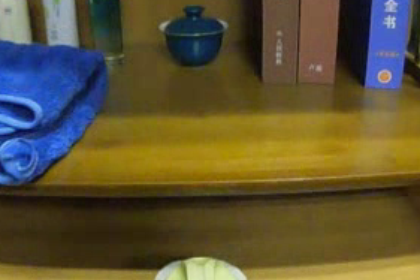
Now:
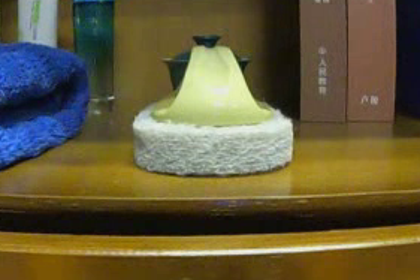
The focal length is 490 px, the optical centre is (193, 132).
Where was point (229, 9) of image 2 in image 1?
out of view
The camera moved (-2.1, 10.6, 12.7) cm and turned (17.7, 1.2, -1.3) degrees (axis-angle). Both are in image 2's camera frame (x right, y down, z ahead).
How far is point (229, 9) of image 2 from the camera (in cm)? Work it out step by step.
In image 1: out of view, so can't triangulate
Depth by eye ≈ 49.5 cm
